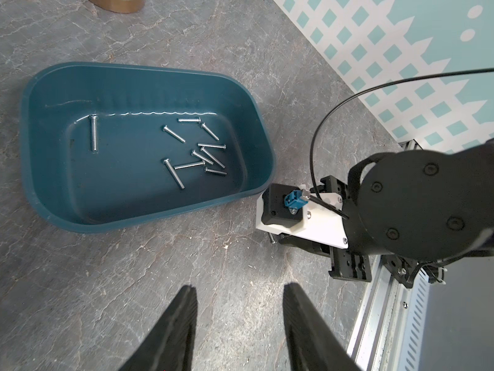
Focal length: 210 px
- Which of the dark teal plastic storage box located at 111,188 and the screw located at 391,232 is closer to the fingertips?
- the screw
